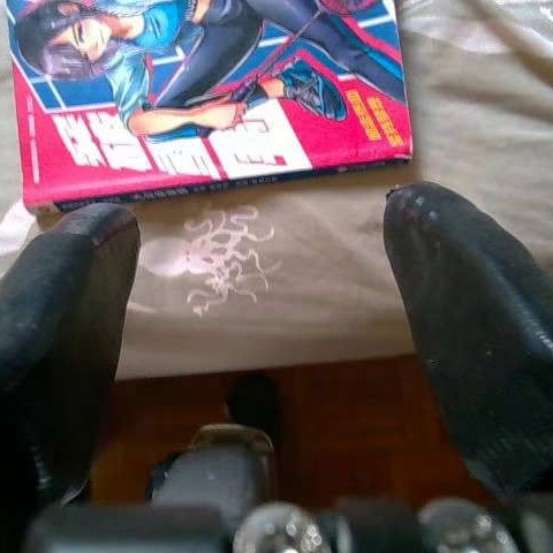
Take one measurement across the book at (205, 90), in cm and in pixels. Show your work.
Real size ≈ 21.4 cm
Opposite edges: (16, 107), (402, 73)
Size in pixels = sqrt((402 - 16)^2 + (107 - 73)^2) = 387 px
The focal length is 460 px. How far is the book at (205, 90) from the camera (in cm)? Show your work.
Distance = focal length * real size / size in pixels = 460 * 21.4 / 387 = 25.4 cm
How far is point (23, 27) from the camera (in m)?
0.26
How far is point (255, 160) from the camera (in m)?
0.25
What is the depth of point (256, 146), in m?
0.25
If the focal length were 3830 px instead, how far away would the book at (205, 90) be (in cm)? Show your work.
Distance = focal length * real size / size in pixels = 3830 * 21.4 / 387 = 211.8 cm
